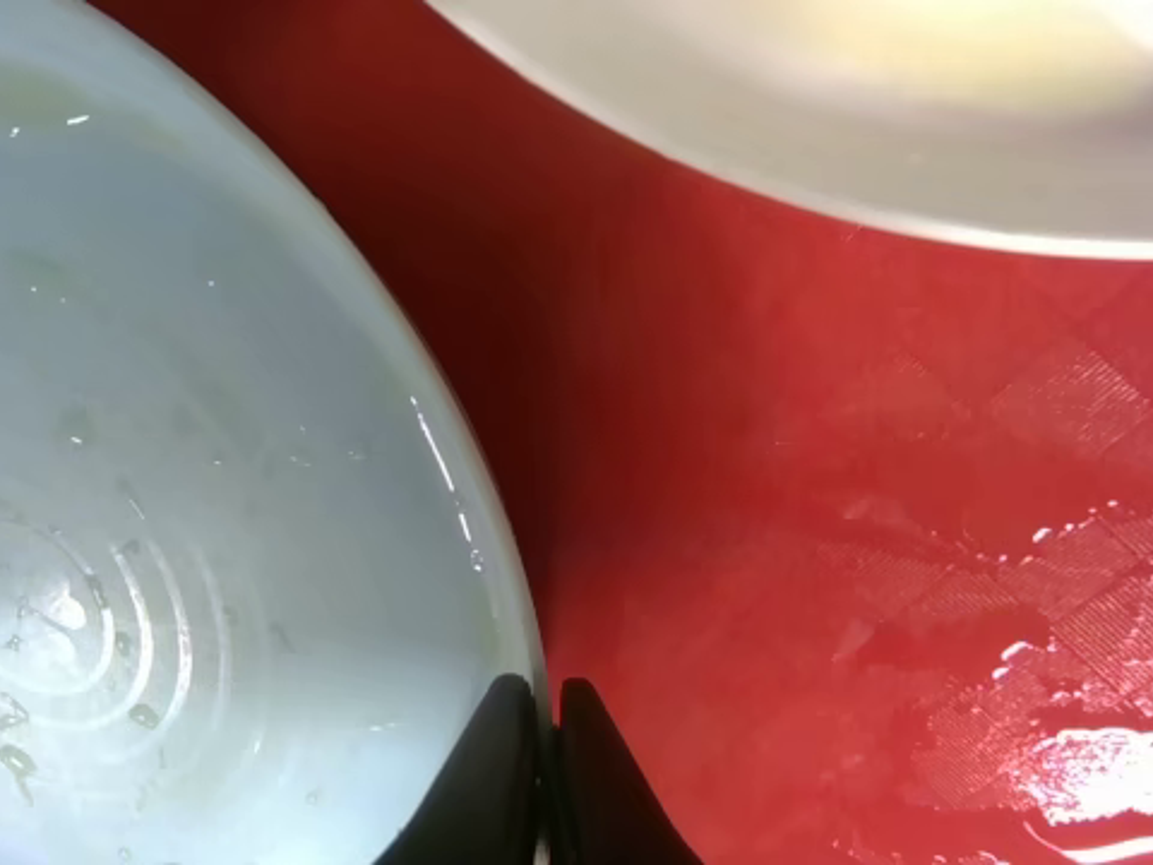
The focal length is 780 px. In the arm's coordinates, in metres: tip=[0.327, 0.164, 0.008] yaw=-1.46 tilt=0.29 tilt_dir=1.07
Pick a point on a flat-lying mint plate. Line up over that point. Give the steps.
Flat-lying mint plate: pixel (94, 481)
Going straight down, the gripper lands at: (566, 651)
Offset right in the image ≈ -0.068 m
Offset up in the image ≈ 0.023 m
Image right, in the arm's axes = (cos(yaw), sin(yaw)) = (cos(-1.46), sin(-1.46)) = (0.111, -0.994)
Image up, in the arm's axes = (-sin(yaw), cos(yaw)) = (0.994, 0.111)
Move = offset right × image right + offset up × image up = -0.068 × (0.111, -0.994) + 0.023 × (0.994, 0.111) = (0.015, 0.070) m
Target = tip + move = (0.327, 0.164) + (0.015, 0.070) = (0.342, 0.234) m
Length of the move = √(0.015² + 0.070²) = 0.072 m
Already lined up (within 0.02 m)? 0.072 ≥ 0.02, so no
